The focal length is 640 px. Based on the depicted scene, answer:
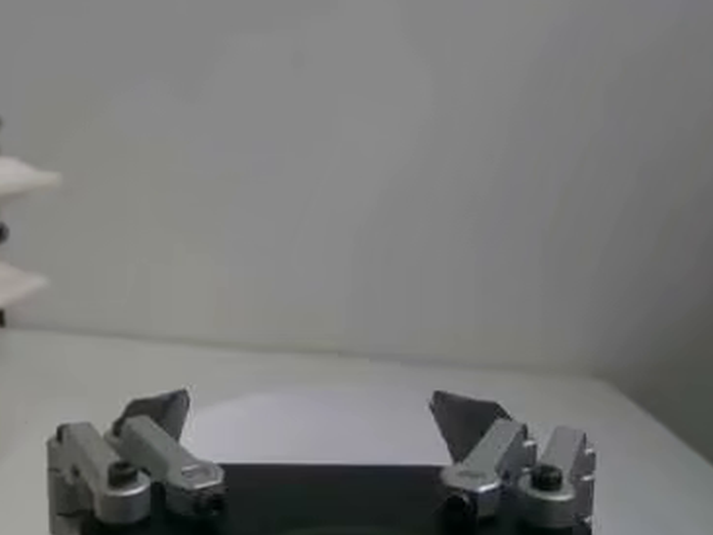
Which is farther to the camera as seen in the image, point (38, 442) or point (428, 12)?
point (428, 12)

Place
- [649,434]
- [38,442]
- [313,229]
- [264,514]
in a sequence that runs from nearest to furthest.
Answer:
[264,514]
[38,442]
[649,434]
[313,229]

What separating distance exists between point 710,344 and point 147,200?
23.50 inches

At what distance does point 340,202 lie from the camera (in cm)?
64.3

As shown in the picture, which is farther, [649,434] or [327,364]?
[327,364]

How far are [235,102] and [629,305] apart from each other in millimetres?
449

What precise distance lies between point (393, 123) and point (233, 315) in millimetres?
253

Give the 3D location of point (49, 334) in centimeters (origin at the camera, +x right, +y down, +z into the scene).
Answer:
(-32.1, 7.1, 63.7)

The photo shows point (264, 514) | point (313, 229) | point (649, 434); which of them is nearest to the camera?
point (264, 514)

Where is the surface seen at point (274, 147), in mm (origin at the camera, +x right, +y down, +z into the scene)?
(-83, -119, 627)

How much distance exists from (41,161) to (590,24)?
0.55m

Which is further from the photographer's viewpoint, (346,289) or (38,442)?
(346,289)

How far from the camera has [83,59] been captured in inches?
23.53

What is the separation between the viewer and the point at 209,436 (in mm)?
419

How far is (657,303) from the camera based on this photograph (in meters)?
0.69

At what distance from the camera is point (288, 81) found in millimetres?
615

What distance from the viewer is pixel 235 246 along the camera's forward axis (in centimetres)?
64.5

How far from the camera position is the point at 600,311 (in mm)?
687

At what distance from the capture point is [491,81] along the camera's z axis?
2.058ft

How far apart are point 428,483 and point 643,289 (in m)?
0.59

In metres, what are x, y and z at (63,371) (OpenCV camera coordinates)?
(-0.265, 0.094, 0.551)

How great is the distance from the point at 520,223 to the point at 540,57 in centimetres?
16.0

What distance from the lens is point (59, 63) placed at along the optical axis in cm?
59.7
